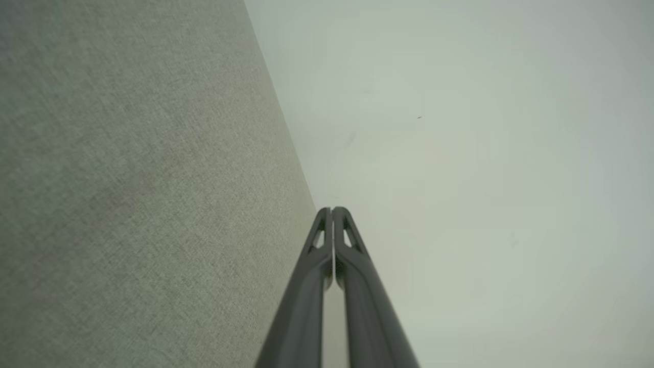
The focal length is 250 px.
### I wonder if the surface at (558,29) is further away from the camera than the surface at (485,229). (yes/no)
No.

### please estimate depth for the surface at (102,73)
0.121 m.

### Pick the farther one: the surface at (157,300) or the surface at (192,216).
The surface at (192,216).

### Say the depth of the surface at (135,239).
0.126 m.

